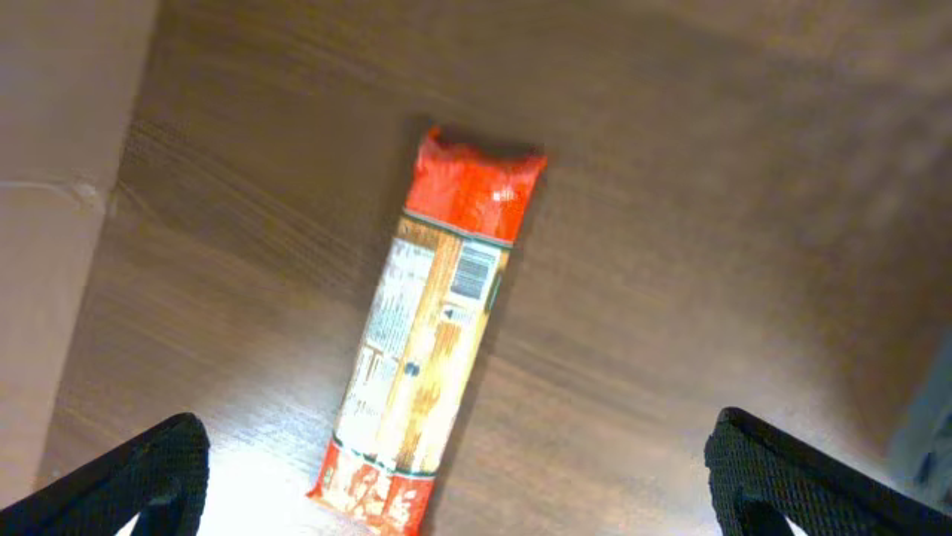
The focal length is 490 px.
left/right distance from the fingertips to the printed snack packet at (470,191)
0.4 cm left
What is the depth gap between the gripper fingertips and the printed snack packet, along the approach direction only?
24.7 cm
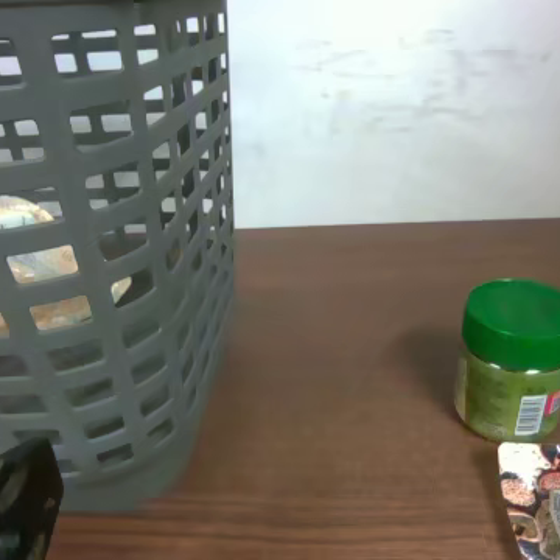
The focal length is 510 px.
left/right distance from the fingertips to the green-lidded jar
10.5 cm right
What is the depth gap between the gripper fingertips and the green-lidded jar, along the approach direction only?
16.9 cm
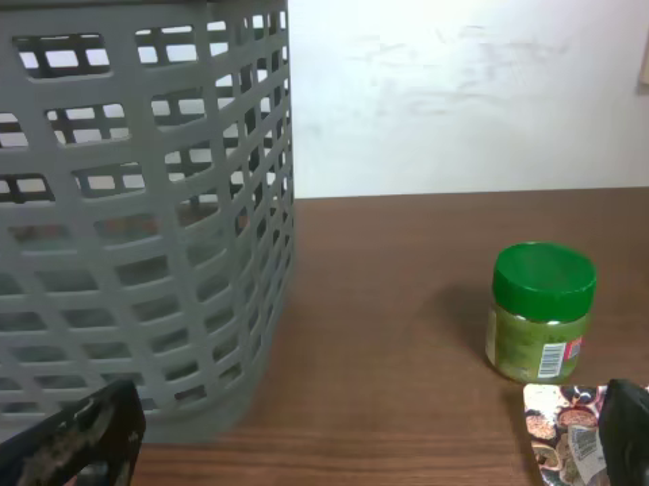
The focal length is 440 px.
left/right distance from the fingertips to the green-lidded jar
10.4 cm right
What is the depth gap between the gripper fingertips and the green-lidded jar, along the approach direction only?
16.8 cm
